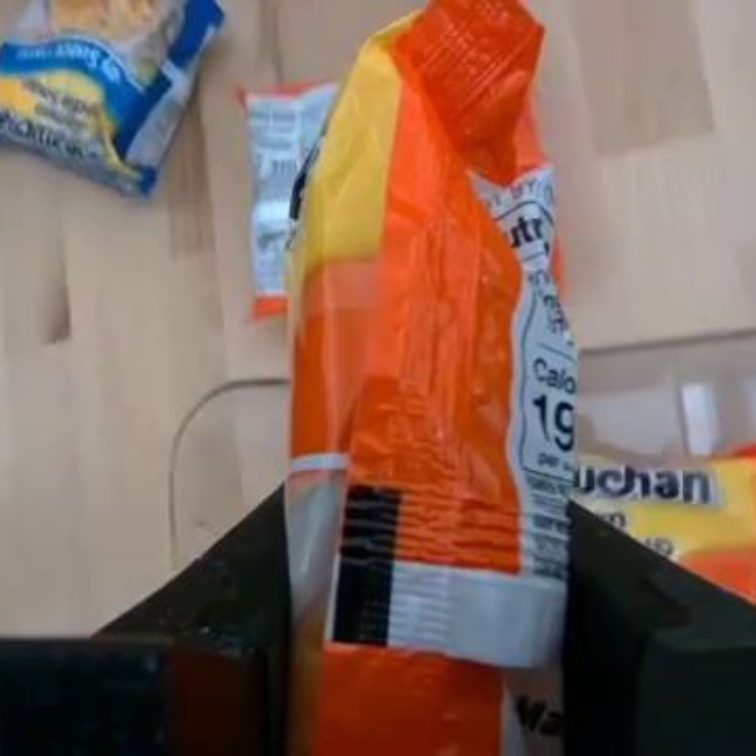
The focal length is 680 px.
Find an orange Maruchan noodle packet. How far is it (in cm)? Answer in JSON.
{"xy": [435, 358], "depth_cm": 7.0}
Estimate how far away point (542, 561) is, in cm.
6.9
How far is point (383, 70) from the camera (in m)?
0.08
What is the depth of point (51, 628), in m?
0.36
